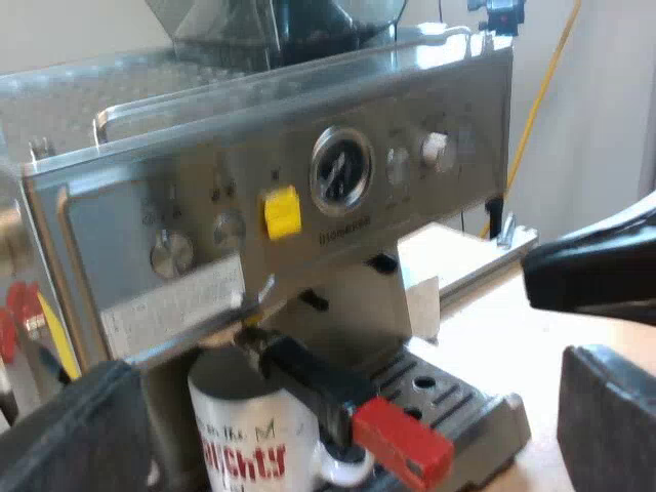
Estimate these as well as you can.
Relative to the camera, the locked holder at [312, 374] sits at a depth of 316 mm.
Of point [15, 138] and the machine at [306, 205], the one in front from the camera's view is point [15, 138].
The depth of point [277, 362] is 333 mm.
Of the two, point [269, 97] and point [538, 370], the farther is point [538, 370].
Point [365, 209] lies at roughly 355 mm from the camera.
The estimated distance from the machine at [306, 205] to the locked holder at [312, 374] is 87 mm.
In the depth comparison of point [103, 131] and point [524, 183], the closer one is point [103, 131].
